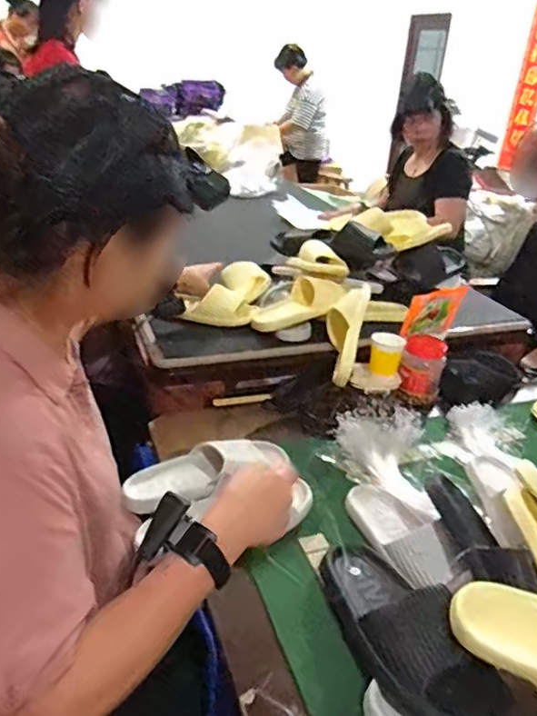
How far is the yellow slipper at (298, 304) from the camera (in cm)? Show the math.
Edge pixels: (264, 332), (329, 279)
Physical size parallel to the image plane ≈ 18.1 cm
Size in pixels = sqrt((329 - 264)^2 + (332 - 279)^2) = 84 px
Focal length ≈ 550 px
Distance from the camera = focal length * physical size / size in pixels = 550 * 18.1 / 84 = 118.5 cm
